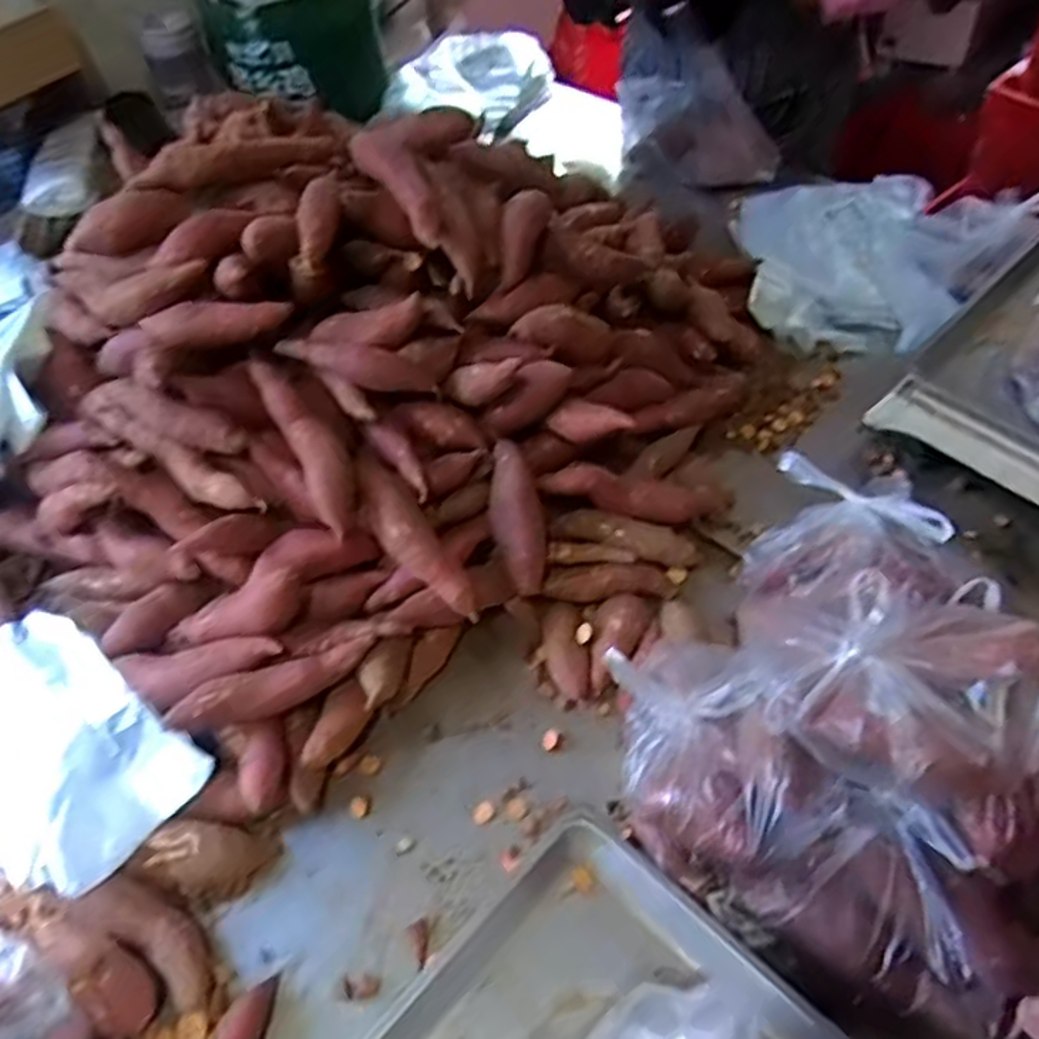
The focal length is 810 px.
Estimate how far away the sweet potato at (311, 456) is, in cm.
69.1
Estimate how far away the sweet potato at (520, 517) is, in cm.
70.2
